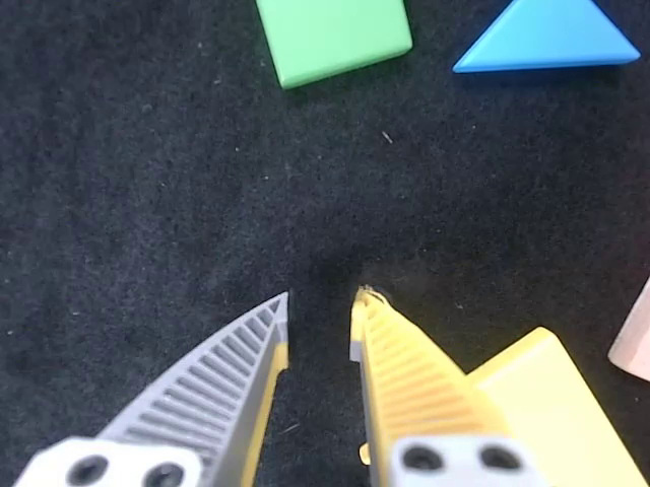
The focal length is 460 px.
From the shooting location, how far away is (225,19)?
0.450ft

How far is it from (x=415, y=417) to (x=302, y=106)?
0.094m

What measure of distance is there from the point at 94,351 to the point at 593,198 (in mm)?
165

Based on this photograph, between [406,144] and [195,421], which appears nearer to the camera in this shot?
[195,421]

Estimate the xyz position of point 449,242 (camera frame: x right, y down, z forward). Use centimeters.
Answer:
(3.9, 0.0, 14.2)

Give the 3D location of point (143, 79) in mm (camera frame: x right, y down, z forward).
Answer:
(-55, -50, 140)

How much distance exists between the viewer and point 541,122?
137mm

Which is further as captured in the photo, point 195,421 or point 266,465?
point 266,465

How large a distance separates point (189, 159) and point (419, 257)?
0.078m

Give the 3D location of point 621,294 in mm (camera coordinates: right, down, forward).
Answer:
(92, 16, 142)

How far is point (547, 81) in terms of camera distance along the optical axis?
136 millimetres

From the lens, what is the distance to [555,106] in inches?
5.39

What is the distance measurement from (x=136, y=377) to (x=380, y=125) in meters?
0.114

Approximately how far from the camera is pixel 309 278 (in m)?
0.145

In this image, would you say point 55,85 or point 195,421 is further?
point 55,85

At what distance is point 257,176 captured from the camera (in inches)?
5.60

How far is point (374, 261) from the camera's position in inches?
5.66

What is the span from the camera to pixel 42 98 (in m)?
0.142

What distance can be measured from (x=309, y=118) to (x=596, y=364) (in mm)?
119

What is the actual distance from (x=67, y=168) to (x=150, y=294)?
4.7cm

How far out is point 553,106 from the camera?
137mm
